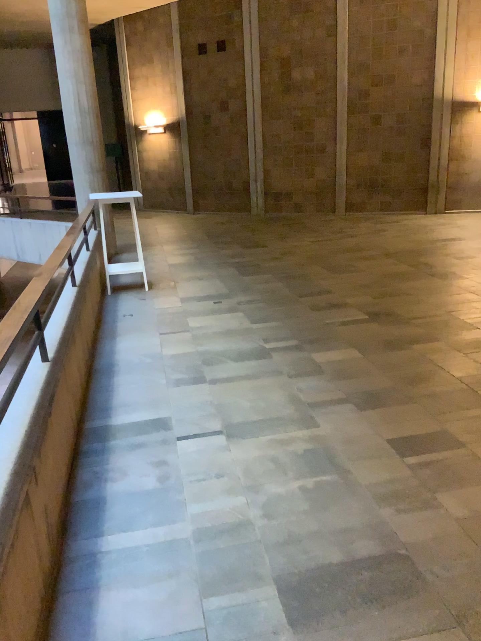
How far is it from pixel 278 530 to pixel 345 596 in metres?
0.45

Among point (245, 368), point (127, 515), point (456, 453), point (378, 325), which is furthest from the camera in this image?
point (378, 325)

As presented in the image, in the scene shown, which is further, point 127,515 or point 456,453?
point 456,453

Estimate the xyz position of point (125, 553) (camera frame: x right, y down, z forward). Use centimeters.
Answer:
(-51, 107, 237)

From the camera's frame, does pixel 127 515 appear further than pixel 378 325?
No

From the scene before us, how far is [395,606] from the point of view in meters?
2.04

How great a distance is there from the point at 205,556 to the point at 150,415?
4.51 feet

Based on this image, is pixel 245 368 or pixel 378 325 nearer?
pixel 245 368

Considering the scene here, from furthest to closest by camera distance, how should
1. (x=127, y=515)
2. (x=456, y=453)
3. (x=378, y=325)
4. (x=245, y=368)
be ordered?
(x=378, y=325) > (x=245, y=368) > (x=456, y=453) > (x=127, y=515)

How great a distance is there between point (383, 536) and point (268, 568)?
0.55m

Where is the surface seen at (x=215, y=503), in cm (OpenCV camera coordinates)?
(-12, 95, 268)

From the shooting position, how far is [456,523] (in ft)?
8.04

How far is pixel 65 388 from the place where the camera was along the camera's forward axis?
3.12 meters

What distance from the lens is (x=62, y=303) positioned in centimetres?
401

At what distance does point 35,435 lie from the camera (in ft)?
7.96

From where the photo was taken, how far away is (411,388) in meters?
3.77

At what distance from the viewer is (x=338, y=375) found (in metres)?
4.01

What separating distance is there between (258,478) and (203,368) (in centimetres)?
153

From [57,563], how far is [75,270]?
313 cm

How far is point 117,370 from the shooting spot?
4.30 m

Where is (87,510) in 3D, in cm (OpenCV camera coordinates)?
(-75, 98, 265)

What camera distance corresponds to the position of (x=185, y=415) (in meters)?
3.56

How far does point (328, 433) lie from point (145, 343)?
7.04 feet
